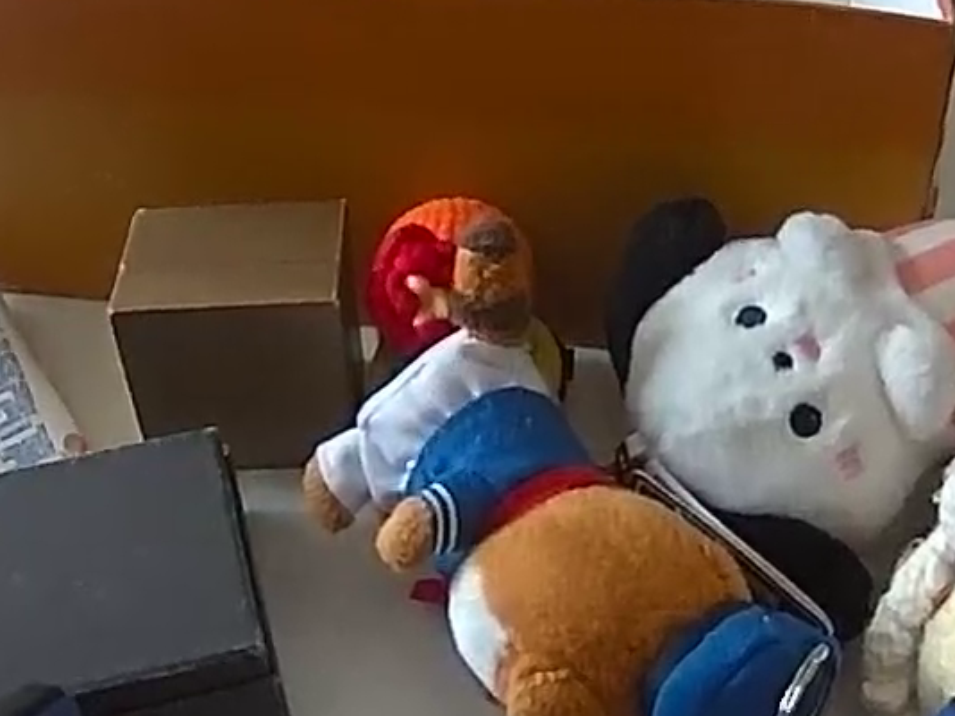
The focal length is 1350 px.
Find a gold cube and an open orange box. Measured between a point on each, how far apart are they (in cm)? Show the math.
Gold cube: at (228, 324), depth ~ 34.0 cm
Open orange box: at (426, 111), depth ~ 34.2 cm
Gap in the image plane ~ 7.5 cm
Depth gap = 34.2 - 34.0 = 0.2 cm
Distance = sqrt(gap in the image plane**2 + depth gap**2) = sqrt(7.5**2 + 0.2**2) = 7.5 cm
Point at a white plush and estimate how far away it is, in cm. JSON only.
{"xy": [803, 367], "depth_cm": 29.9}
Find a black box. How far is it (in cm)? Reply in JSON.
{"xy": [106, 591], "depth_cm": 30.5}
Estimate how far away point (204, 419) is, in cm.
36.1
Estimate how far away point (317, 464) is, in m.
0.33
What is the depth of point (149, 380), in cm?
35.2
